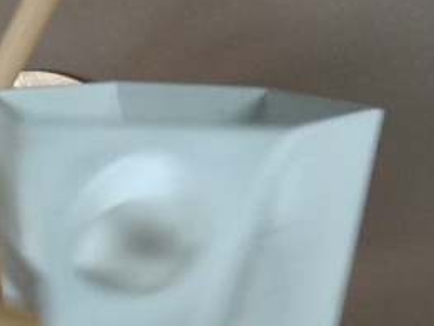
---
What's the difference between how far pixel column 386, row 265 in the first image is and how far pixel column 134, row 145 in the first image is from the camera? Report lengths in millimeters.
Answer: Roughly 292 millimetres farther from the camera.
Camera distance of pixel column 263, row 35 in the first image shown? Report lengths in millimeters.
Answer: Maybe 359 millimetres.
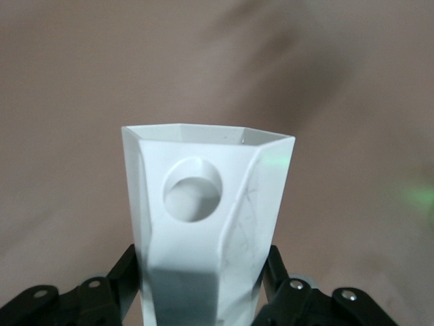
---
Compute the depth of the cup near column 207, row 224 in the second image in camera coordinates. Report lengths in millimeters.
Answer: Maybe 103 millimetres.
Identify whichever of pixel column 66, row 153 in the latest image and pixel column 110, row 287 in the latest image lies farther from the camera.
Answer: The more distant is pixel column 66, row 153 in the latest image.
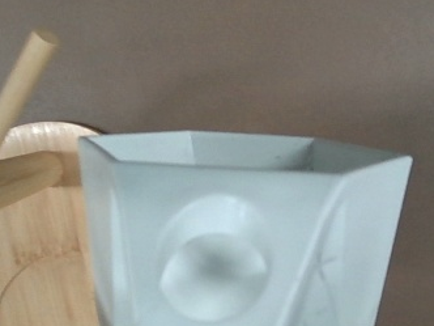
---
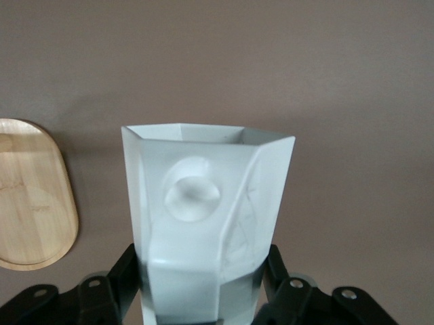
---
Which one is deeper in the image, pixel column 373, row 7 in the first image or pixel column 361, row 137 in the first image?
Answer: I'd go with pixel column 373, row 7 in the first image.
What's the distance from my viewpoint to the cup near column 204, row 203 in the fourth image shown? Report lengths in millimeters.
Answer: Depth: 104 millimetres.
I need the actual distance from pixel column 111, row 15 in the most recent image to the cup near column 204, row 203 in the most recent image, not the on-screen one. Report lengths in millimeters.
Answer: Just about 358 millimetres.
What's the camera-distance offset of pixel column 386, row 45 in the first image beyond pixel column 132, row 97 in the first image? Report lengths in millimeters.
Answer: My estimate is 207 millimetres.
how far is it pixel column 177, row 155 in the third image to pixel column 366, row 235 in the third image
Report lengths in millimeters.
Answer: That's roughly 73 millimetres.
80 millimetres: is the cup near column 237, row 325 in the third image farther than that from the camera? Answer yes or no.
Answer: Yes.
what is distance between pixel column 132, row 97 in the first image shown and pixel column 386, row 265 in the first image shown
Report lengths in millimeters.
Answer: 271 millimetres or so.
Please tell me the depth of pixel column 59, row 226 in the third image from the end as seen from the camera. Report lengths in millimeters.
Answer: Its depth is about 434 millimetres.
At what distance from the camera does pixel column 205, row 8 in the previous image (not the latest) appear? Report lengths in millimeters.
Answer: Somewhere near 361 millimetres.
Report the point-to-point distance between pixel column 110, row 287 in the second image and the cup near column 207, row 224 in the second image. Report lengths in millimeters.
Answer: About 52 millimetres.
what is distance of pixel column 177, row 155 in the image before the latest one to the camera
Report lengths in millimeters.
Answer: Roughly 164 millimetres from the viewpoint.
